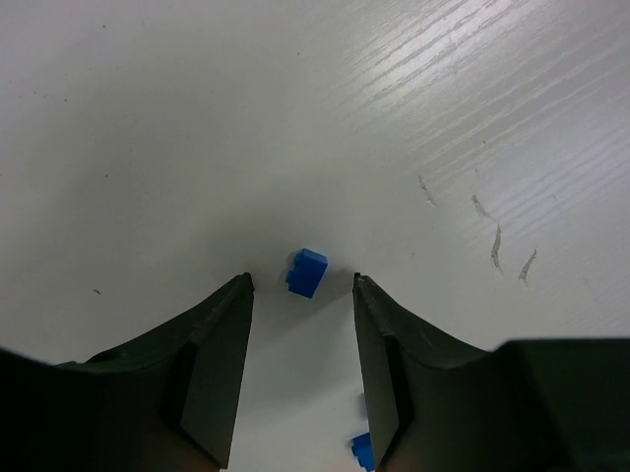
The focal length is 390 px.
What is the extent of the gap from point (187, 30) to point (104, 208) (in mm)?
67

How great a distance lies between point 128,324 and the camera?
15.4 cm

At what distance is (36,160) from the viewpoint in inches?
5.12

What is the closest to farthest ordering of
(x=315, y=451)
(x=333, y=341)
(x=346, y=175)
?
(x=346, y=175) → (x=333, y=341) → (x=315, y=451)

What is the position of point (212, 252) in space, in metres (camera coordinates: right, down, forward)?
(-0.040, 0.006, 0.146)

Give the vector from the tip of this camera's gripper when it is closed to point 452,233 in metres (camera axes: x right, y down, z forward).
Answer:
(0.059, -0.020, 0.001)

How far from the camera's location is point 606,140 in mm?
141

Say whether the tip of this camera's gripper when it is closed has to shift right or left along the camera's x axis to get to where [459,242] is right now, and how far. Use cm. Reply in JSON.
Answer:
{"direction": "right", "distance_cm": 6.2}

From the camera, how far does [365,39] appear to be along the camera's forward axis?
0.124m

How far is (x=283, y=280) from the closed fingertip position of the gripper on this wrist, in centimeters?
0.8

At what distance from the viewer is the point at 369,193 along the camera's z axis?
5.59 inches

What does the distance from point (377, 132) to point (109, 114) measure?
0.296ft

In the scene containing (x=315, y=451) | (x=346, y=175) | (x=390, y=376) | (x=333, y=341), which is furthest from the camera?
(x=315, y=451)

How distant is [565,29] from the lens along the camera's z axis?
12.7 centimetres

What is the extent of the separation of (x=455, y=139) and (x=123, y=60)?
114 mm

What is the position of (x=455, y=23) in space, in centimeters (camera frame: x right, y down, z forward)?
(4.4, -6.9, 12.4)

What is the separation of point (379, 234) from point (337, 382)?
0.232ft

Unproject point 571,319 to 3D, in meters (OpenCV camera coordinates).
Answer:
(0.111, 0.036, 0.167)

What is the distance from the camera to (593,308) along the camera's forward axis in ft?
0.545

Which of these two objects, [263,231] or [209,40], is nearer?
[209,40]

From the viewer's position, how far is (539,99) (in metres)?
0.134

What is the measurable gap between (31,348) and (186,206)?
0.297 feet

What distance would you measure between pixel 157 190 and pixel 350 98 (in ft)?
0.245

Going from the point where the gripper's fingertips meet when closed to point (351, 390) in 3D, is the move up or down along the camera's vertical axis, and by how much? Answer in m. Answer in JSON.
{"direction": "down", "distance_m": 0.051}

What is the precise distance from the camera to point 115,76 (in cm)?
12.3

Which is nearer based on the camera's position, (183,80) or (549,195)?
(183,80)
